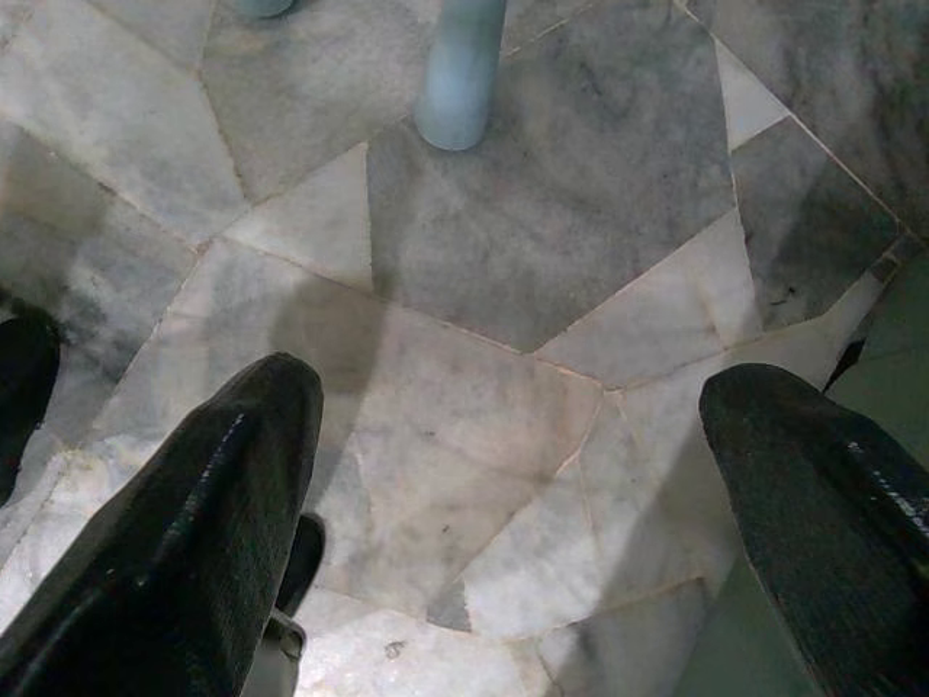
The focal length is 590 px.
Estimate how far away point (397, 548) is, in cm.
63.3
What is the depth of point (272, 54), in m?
0.65
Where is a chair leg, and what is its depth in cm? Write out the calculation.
Pixel: (460, 73)
Endpoints: (426, 66), (494, 79)
Size in pixels = sqrt((494 - 426)^2 + (79 - 66)^2) = 69 px
Real size ≈ 6.9 cm
Distance from the camera = focal length * real size / size in pixels = 590 * 6.9 / 69 = 59.0 cm
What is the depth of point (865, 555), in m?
0.06
